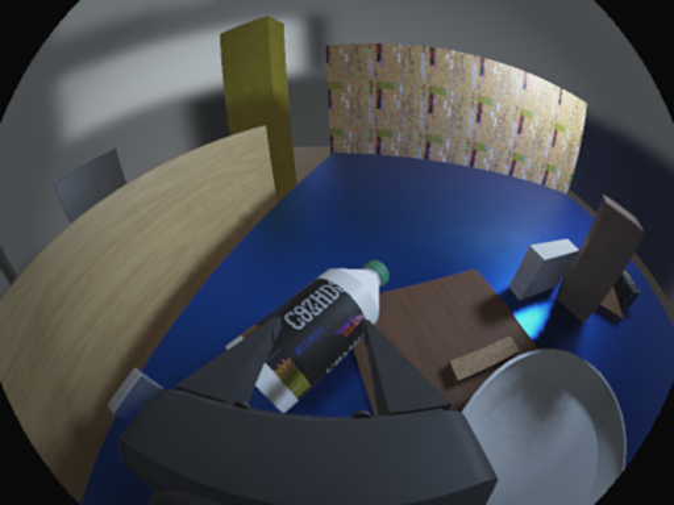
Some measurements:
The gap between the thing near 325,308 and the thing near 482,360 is 83 mm.
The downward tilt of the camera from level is 38°.
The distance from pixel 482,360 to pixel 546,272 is 165 mm.
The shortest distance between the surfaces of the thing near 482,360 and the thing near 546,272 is 79 mm.
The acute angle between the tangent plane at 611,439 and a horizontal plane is 40°.
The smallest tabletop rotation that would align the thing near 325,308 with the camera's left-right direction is 49°.
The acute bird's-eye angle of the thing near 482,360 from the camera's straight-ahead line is 83°.
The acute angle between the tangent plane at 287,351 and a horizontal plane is 27°.
